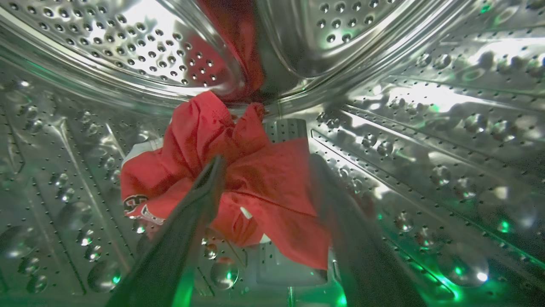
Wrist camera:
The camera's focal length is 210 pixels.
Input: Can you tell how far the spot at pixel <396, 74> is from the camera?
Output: 0.228 m
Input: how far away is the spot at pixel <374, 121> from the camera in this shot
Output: 0.236 m
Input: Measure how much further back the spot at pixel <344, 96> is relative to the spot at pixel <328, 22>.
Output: 0.043 m
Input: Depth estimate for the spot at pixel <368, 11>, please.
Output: 0.219 m
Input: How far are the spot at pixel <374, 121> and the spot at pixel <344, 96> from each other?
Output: 0.057 m
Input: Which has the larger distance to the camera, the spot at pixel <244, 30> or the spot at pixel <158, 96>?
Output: the spot at pixel <158, 96>
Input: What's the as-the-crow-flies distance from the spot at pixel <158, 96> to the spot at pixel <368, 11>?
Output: 0.293 m
